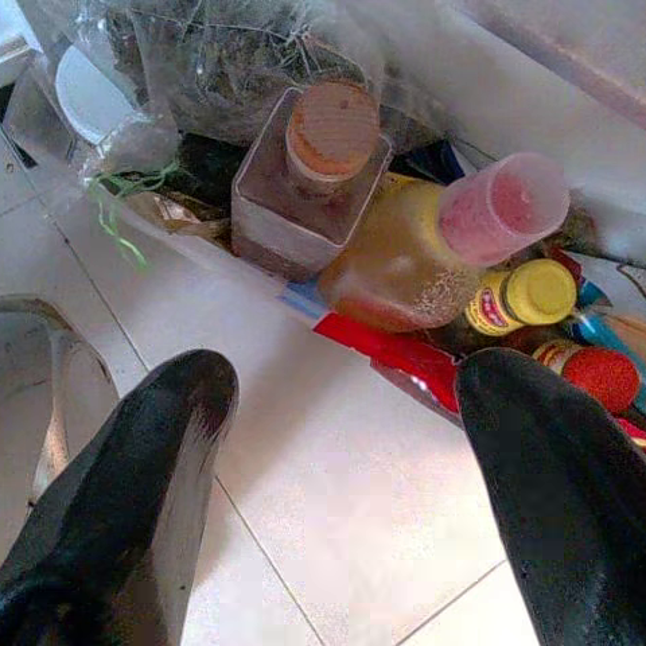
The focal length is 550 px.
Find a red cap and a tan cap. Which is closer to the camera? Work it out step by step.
Red cap: at (603, 373), depth ≈ 25.6 cm
Tan cap: at (334, 127), depth ≈ 19.7 cm
Comparison: 19.7 < 25.6
Answer: tan cap
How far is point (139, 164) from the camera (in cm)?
31.6
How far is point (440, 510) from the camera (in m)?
0.566
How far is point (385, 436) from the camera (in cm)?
55.9
